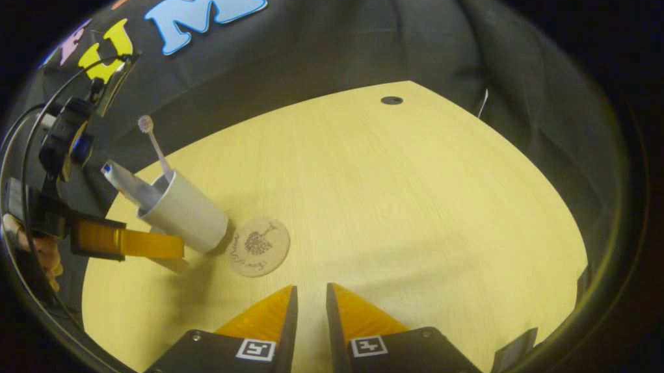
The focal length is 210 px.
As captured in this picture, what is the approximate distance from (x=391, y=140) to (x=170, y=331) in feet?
1.656

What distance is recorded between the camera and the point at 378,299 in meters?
0.178

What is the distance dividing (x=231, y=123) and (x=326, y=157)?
40.5 cm

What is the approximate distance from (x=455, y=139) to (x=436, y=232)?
218mm

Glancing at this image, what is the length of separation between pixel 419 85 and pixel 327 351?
28.19 inches

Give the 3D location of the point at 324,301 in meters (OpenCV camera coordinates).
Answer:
(-0.004, 0.134, 0.185)

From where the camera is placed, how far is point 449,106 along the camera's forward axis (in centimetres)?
41.3

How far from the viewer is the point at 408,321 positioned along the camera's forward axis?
15.3 centimetres

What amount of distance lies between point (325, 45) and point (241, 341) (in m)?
0.625

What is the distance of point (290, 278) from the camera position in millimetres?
211

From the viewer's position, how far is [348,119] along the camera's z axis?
0.441m

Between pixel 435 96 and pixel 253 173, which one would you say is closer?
pixel 253 173

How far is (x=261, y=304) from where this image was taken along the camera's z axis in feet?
0.350

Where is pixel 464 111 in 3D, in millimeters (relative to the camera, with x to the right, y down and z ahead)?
(316, -202, 389)

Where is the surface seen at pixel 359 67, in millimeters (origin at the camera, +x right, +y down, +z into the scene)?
(89, -377, 496)

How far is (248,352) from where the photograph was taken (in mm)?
54

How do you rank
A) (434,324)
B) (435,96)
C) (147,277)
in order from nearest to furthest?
(434,324), (147,277), (435,96)

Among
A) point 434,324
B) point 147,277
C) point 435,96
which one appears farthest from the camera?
point 435,96

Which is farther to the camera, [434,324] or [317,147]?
[317,147]

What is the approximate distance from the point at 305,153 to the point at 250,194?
133 millimetres

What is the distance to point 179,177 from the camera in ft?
0.618

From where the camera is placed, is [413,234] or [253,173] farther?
[253,173]

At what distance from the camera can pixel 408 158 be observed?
0.317 m
